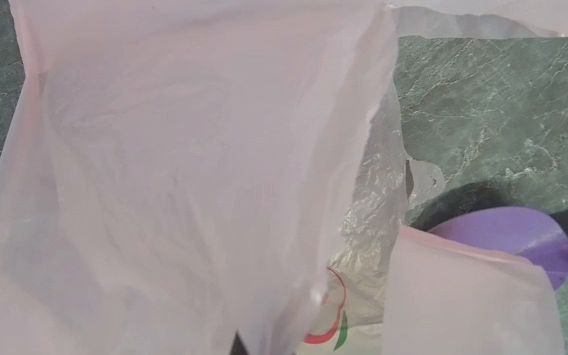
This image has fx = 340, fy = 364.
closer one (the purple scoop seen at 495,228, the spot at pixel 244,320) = spot at pixel 244,320
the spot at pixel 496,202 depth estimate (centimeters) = 27.5
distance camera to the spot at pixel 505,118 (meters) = 0.270
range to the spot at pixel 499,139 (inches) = 10.7
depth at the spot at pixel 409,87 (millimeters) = 272
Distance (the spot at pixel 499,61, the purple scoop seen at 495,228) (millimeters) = 118
